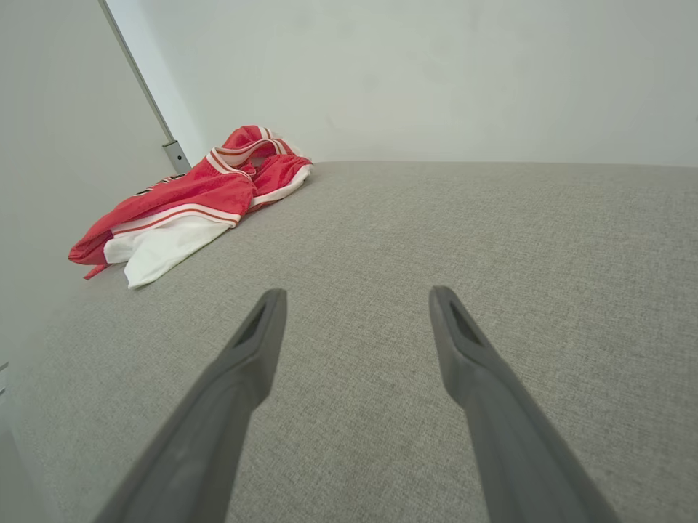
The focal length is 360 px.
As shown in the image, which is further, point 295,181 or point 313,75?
point 313,75

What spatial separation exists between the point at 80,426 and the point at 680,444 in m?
0.335

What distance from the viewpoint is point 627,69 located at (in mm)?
404

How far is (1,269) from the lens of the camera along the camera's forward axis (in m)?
0.822

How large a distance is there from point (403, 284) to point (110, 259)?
1.217 ft

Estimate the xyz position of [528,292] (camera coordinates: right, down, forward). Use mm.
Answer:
(102, 17, 193)

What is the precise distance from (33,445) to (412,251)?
30.5 centimetres

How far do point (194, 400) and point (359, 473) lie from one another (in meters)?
0.106

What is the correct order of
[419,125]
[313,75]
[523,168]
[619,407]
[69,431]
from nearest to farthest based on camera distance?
[619,407] < [69,431] < [523,168] < [419,125] < [313,75]

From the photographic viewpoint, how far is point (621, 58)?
403 millimetres

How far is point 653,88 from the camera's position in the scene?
0.396 meters

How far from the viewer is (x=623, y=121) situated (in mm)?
429

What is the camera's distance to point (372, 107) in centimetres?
66.3

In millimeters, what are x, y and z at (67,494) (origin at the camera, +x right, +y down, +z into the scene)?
(-170, 140, 205)

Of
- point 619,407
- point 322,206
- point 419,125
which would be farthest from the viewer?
point 419,125

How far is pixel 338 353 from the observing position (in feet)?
0.669

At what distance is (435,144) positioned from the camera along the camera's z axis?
0.615m

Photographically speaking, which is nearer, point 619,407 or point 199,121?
point 619,407

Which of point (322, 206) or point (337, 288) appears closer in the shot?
point (337, 288)

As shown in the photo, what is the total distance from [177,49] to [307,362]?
102.5cm

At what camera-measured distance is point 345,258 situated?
28.1cm

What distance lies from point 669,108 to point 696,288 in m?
0.367

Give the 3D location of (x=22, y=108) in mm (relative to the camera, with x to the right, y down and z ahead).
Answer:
(-712, -335, 810)
